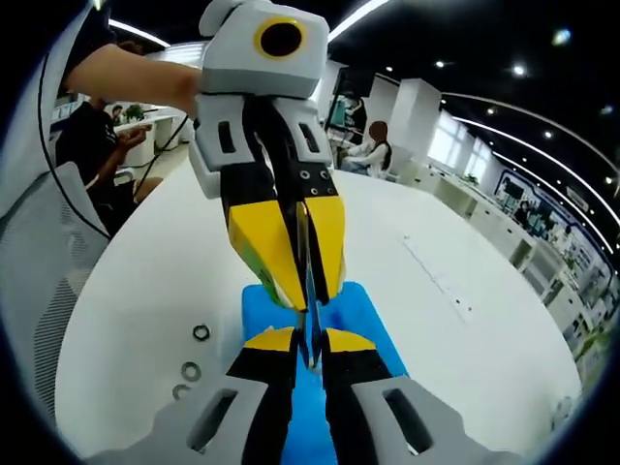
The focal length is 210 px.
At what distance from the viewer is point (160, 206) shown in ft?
1.07

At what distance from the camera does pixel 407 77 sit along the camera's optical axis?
3.02m

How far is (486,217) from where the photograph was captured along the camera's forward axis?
1.77m

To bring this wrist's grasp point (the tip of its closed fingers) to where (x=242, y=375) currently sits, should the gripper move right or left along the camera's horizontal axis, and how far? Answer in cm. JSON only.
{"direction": "left", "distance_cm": 2.9}

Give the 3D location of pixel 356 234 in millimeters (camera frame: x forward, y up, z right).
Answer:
(407, 5, 90)

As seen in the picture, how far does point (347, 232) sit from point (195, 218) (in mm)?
293

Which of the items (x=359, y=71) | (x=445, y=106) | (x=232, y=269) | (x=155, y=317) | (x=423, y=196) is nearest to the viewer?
(x=155, y=317)

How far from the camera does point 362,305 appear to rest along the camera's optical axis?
0.645 ft

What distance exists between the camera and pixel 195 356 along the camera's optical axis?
14.7 centimetres

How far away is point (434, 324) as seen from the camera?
0.802 feet

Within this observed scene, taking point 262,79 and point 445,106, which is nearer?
point 262,79

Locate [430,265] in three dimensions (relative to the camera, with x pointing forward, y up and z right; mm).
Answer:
(375, -59, 247)

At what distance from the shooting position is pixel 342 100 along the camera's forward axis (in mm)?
1607

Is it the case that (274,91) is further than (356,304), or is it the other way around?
(356,304)

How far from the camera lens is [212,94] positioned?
91 millimetres

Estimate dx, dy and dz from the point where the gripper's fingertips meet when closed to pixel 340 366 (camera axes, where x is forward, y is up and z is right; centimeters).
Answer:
(-5.6, 1.0, 0.7)

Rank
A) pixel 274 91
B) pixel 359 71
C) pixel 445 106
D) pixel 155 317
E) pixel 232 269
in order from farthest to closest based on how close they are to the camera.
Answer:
pixel 445 106
pixel 359 71
pixel 232 269
pixel 155 317
pixel 274 91

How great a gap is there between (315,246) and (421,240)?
46.2 cm

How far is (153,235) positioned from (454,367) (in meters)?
0.48

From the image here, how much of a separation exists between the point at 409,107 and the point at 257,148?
4.48 m

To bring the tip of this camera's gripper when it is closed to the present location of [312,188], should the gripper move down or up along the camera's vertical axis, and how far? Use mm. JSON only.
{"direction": "up", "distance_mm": 85}

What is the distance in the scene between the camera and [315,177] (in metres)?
0.10

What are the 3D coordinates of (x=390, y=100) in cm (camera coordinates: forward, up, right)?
(370.4, 316.6, 181.9)

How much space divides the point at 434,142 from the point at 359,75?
150.52 inches

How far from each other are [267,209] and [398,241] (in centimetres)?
40.2

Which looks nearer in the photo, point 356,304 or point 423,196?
point 356,304

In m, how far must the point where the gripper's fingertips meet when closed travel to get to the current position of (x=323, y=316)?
0.10
